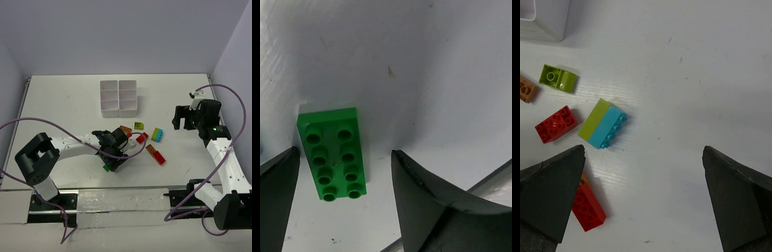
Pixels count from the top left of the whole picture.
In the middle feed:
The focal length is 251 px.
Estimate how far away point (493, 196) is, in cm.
18.2
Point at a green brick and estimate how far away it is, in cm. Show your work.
Location: (333, 153)
Endpoints: (307, 158), (361, 151)
Apparent size = √((361 − 307)² + (158 − 151)²) = 54 px
True size ≈ 3.1 cm
Distance from the camera = focal length × true size ÷ apparent size = 251 × 3.1 ÷ 54 = 14.4 cm
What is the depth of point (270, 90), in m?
0.125
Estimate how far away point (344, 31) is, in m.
0.109
